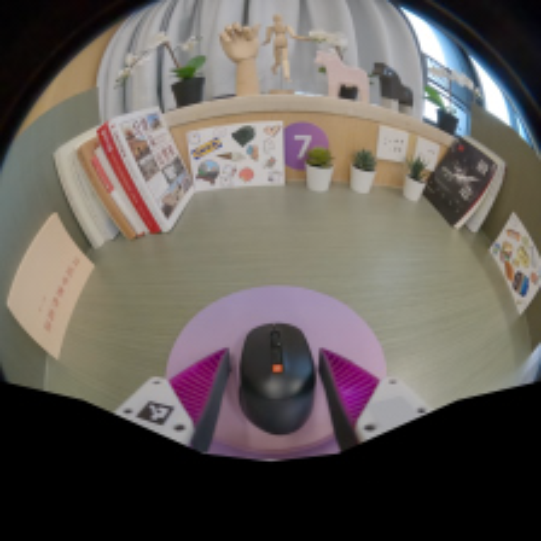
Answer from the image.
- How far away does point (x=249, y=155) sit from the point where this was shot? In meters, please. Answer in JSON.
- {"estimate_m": 0.413}
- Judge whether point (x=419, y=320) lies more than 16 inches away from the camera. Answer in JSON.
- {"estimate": false}
